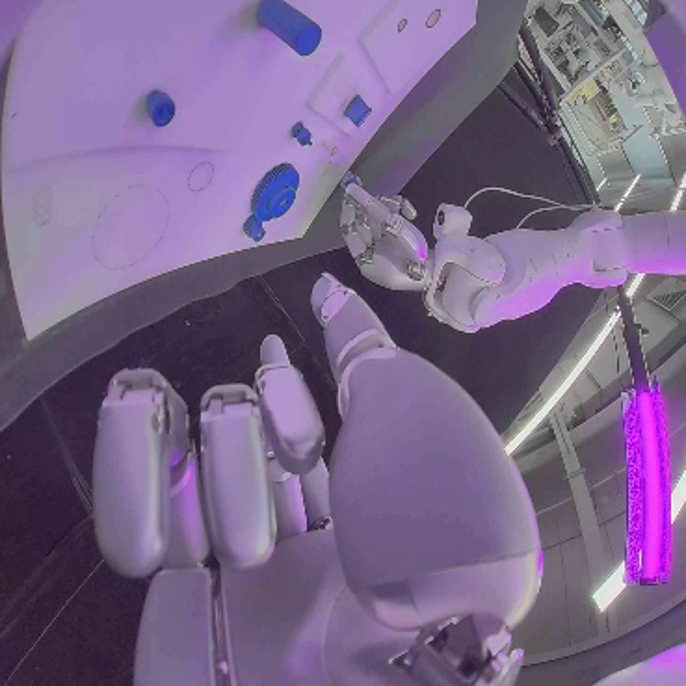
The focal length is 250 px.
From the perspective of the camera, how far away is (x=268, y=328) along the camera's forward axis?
888mm

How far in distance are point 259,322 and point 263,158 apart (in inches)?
27.22

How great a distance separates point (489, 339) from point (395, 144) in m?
0.898

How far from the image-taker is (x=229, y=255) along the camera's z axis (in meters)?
0.302

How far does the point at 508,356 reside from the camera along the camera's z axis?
1.058m

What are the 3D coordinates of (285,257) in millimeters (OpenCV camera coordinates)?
(-109, -132, 463)

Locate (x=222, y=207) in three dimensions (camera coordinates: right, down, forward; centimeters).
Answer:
(-12.1, -11.1, 22.5)

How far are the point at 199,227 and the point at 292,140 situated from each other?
0.117 meters

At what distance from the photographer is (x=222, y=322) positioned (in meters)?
0.769

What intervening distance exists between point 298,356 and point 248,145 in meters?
0.773

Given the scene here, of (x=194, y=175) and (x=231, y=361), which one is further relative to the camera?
(x=231, y=361)

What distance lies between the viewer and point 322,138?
26.3 cm

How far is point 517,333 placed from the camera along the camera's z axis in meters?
1.043

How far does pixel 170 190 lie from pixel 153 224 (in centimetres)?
2.7

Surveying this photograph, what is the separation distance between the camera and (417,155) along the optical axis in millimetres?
563

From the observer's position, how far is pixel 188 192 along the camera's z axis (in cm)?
17.5

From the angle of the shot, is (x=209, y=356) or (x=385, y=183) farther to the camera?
(x=209, y=356)

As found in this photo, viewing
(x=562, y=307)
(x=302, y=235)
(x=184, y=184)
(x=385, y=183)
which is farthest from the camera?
(x=562, y=307)

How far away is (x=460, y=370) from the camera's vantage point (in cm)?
106.1

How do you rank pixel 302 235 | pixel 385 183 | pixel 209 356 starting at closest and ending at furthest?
pixel 302 235
pixel 385 183
pixel 209 356

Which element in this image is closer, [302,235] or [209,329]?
[302,235]

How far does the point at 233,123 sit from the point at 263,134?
51 mm

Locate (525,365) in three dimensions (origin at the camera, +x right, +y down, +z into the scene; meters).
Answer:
(0.925, 0.069, 1.068)
